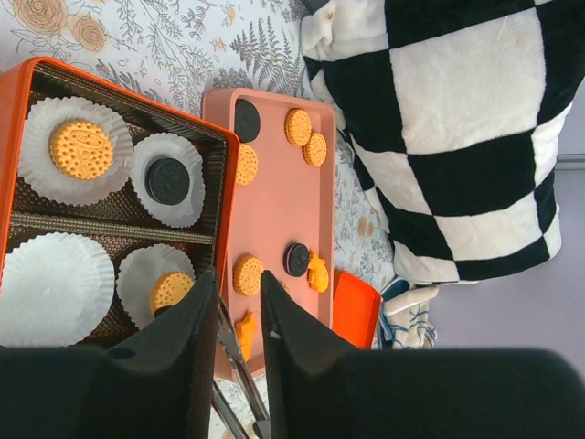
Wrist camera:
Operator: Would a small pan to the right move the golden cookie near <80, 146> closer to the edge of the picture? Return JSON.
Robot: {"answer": "yes"}
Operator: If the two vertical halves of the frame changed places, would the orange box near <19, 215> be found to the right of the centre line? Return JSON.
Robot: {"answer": "yes"}
